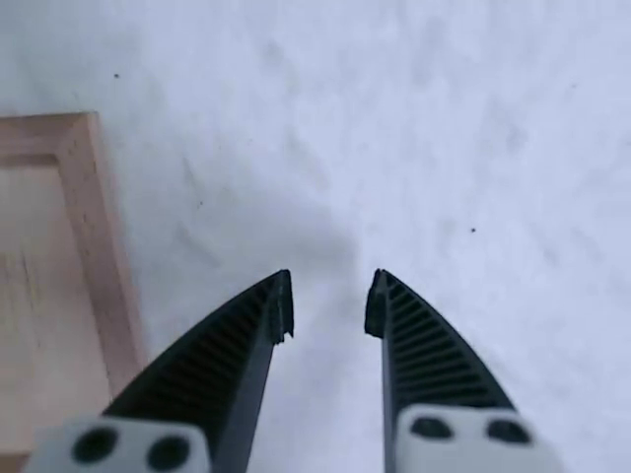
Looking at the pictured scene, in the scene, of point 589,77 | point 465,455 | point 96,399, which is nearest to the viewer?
point 465,455

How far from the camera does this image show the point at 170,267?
136 millimetres

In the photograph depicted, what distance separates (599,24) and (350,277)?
0.094 metres

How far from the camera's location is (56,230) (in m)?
0.130

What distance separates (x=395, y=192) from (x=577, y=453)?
10.8 centimetres

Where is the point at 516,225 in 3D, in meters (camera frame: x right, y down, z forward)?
(0.059, -0.001, 0.129)

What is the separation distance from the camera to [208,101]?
0.408ft

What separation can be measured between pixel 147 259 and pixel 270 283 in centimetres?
4.1

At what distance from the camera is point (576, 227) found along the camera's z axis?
5.07 inches

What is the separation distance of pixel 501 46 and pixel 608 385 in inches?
4.29

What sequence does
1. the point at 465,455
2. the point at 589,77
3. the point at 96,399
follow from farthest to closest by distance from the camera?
the point at 96,399 > the point at 589,77 > the point at 465,455

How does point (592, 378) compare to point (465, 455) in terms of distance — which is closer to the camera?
point (465, 455)

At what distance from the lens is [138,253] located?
0.444ft

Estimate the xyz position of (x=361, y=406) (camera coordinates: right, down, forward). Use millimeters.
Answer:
(17, 57, 146)

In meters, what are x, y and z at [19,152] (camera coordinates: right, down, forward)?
(-0.080, -0.022, 0.124)

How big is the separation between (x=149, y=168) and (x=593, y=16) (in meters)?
0.126

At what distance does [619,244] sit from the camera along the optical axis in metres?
0.129

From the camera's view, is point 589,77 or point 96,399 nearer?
point 589,77

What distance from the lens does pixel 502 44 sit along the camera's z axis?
0.386ft

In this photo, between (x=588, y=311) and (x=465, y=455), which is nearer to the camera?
(x=465, y=455)

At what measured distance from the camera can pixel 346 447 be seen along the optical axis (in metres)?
0.150

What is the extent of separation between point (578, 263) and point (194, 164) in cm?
11.5

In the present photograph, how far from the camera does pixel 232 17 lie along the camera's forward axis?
0.390 feet
